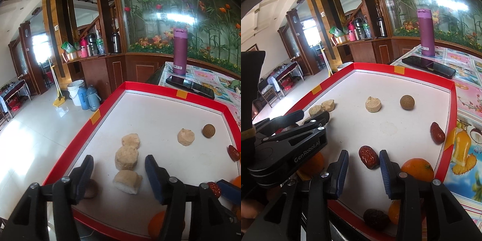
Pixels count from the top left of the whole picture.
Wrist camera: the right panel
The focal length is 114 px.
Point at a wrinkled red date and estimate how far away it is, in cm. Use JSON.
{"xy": [368, 159], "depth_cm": 11.4}
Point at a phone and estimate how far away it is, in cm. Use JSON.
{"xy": [428, 66], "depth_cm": 25.4}
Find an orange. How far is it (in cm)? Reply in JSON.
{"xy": [417, 169], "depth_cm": 8.2}
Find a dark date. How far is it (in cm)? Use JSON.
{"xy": [375, 216], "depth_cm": 7.5}
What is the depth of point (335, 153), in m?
0.142
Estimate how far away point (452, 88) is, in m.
0.165
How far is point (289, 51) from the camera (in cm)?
317.4
